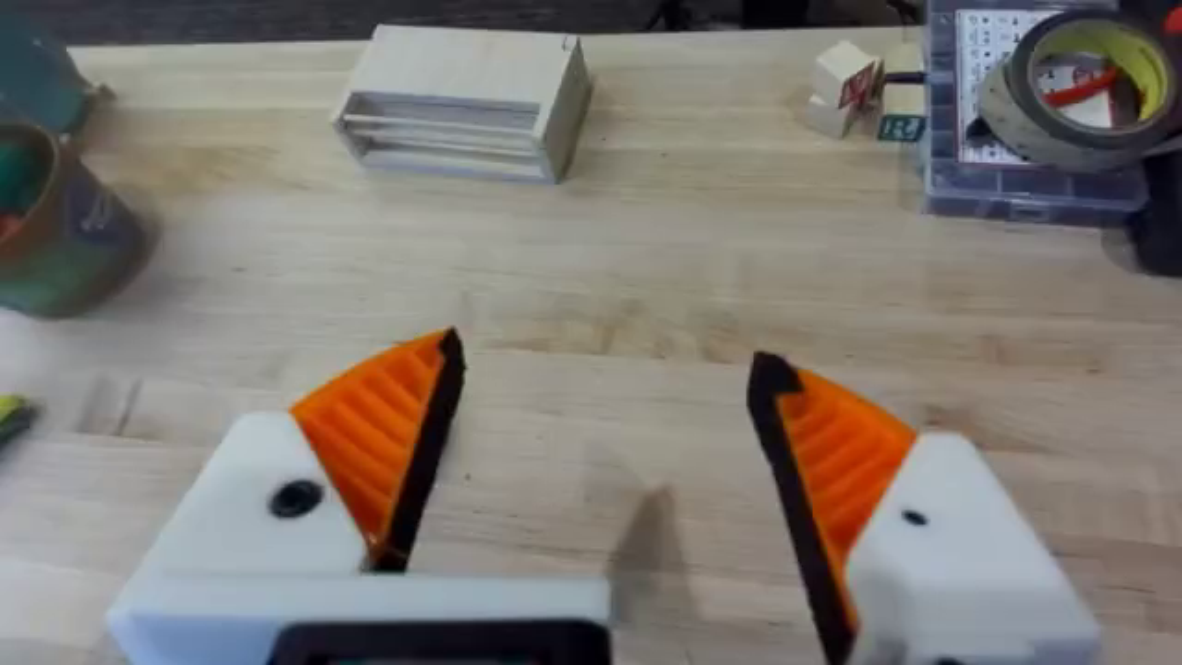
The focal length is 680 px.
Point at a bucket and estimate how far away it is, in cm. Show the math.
Position in the image: (71, 231)
Endpoints: (73, 156), (73, 313)
Span in pixels = 313 - 156 = 157 px
Real span ≈ 12.8 cm
Distance = focal length * real span / span in pixels = 680 * 12.8 / 157 = 55.4 cm
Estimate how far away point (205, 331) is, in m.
0.53
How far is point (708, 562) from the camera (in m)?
0.40
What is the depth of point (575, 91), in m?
0.55
